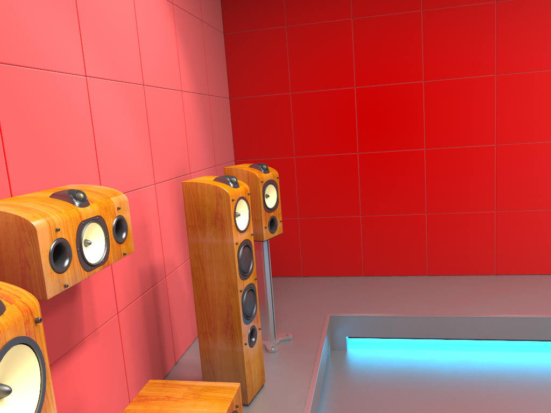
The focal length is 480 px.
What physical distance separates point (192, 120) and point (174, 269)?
0.96 meters

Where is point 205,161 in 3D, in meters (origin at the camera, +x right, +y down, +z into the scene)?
(-0.47, -0.31, 3.23)

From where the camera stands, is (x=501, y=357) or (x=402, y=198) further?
(x=402, y=198)

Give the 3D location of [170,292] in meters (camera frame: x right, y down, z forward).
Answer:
(-0.57, 0.47, 2.60)

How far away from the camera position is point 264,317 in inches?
109

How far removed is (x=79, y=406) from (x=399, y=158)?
108 inches

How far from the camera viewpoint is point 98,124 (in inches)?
77.8

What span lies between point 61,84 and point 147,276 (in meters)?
1.00

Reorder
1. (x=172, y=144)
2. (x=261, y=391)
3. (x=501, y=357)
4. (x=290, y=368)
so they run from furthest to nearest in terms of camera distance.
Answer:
(x=501, y=357), (x=172, y=144), (x=290, y=368), (x=261, y=391)

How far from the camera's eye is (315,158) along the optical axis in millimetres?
3784

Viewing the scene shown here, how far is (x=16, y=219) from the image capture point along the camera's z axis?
126 cm

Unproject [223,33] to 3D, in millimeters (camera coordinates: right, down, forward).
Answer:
(-411, -1359, 3737)

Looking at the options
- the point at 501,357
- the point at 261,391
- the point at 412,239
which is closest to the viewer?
the point at 261,391

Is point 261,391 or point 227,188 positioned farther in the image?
point 261,391

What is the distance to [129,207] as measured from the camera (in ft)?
7.23

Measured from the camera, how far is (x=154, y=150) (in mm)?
2476

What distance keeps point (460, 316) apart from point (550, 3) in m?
2.23

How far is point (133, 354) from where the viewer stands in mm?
2179

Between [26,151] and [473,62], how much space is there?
10.0 ft

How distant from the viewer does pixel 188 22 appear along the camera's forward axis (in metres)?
3.01

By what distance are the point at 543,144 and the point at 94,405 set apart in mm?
3316

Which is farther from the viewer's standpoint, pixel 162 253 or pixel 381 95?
pixel 381 95

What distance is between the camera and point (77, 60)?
185 cm
